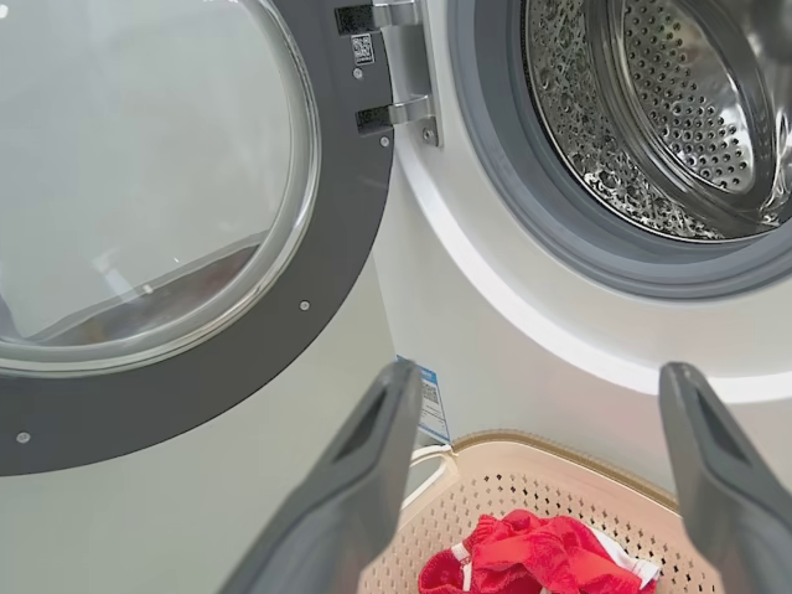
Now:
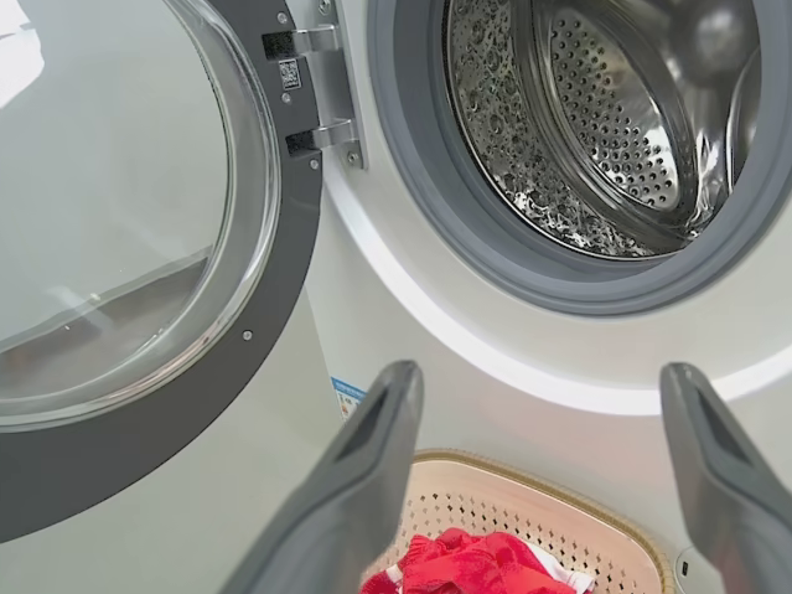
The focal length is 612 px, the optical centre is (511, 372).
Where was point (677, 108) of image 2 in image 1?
[756, 86]
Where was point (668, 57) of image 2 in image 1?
[749, 32]
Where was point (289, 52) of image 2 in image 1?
[366, 27]
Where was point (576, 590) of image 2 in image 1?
[641, 579]
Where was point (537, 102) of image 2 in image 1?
[607, 80]
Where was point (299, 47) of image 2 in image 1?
[378, 21]
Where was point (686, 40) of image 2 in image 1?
[769, 14]
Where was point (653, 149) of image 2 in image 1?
[728, 129]
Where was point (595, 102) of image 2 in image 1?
[668, 80]
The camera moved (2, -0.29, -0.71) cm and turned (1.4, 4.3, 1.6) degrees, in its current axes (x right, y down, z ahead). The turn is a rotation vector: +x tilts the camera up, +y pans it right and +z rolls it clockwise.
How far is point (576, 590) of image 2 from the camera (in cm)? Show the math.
In image 1: (641, 579)
Lens distortion: small
With the camera's turn undone = (641, 579) rotated by (-1.4, -4.3, -1.6) degrees = (600, 590)
Parallax in x = 600 - 576 = 24 px
Pixels from centre = 600 - 511 = 89 px
Depth = (focal length * move right - pixels from centre * move ahead) / parallax = (612 * 2 - 89 * (-0.71)) / 24 = (1224 - (-63.19)) / 24 = 1287.19 / 24 = 53.6 cm
